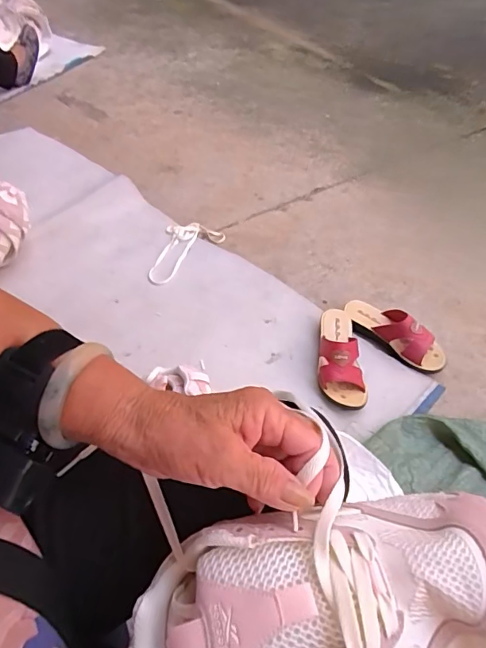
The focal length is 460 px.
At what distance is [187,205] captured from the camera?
1310 mm

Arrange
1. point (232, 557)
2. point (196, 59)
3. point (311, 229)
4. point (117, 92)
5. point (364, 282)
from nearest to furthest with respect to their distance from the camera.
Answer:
1. point (232, 557)
2. point (364, 282)
3. point (311, 229)
4. point (117, 92)
5. point (196, 59)

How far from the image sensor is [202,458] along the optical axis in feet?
0.79

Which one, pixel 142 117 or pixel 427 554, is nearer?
pixel 427 554

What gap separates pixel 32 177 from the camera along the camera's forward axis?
143.7 centimetres

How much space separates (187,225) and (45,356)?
1.02 m

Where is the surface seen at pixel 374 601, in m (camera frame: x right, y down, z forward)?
(0.067, 0.142, 0.237)

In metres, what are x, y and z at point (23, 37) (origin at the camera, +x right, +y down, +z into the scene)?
(-0.813, -1.061, 1.722)

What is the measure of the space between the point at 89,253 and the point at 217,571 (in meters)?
1.07

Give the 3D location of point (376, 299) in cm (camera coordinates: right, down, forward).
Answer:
(31.1, -5.6, 108.0)

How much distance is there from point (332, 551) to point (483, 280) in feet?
3.40

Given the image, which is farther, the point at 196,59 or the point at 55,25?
the point at 55,25

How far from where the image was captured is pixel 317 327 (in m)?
0.98

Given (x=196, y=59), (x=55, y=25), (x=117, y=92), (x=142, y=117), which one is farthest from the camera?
(x=55, y=25)

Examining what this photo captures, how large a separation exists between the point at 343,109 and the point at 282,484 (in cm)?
173.5

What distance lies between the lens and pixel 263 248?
3.912ft

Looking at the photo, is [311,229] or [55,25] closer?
[311,229]

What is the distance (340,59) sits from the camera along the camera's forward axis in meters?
2.00

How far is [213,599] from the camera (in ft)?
0.80

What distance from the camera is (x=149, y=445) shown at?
251 mm

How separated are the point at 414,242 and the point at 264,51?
1.37m

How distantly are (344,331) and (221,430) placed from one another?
0.74 m

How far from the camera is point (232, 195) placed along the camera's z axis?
4.384 ft
